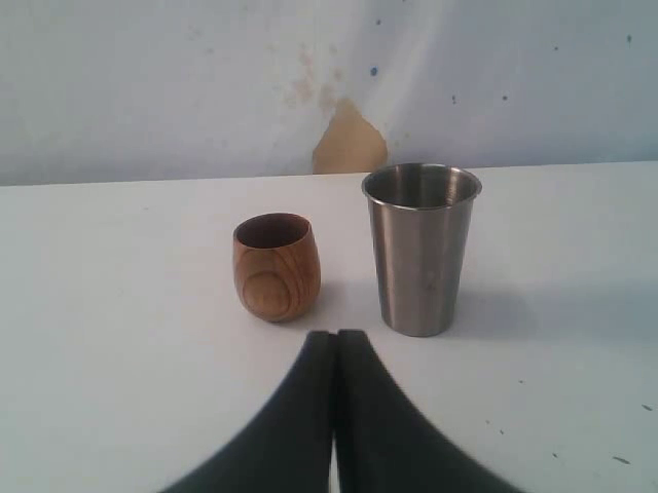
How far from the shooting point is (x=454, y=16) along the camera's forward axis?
2.065 ft

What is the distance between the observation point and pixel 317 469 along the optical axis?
0.064 m

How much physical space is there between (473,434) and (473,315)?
4.77 inches

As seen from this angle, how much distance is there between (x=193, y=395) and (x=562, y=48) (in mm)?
594

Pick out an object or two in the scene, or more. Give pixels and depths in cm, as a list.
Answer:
- steel tumbler [419, 252]: 35.5 cm
- wooden cup [276, 267]: 38.1 cm

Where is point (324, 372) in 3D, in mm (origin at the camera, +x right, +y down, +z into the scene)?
(-1, 27, 94)

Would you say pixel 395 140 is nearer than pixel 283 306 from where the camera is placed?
No

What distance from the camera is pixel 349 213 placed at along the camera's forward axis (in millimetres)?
602

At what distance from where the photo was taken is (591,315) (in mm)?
410

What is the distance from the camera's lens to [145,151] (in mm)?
720

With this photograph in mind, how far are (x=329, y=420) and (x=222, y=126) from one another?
2.151 ft

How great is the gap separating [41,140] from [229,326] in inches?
18.94

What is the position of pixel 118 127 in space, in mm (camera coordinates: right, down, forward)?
(-288, -133, 705)

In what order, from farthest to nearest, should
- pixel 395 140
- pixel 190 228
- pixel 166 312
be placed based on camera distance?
1. pixel 395 140
2. pixel 190 228
3. pixel 166 312

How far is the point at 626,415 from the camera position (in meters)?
0.319

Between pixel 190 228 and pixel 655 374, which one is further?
pixel 190 228

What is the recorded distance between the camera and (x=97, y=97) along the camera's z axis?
686mm

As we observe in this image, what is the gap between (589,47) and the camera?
0.642 meters
